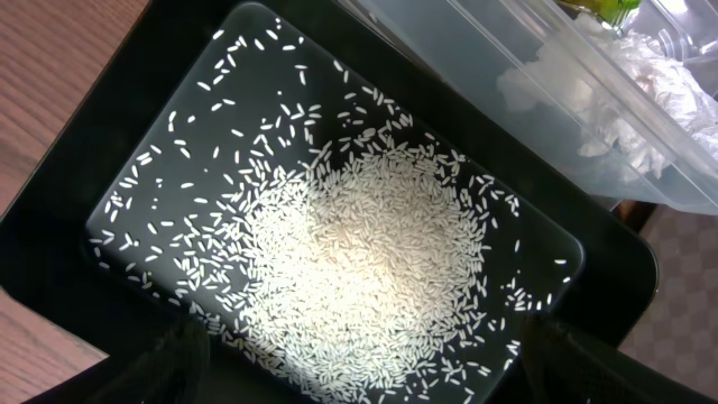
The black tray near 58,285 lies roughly 16.5 centimeters from the fingertips.
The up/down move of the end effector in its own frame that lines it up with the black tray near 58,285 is 4.0 centimeters down.
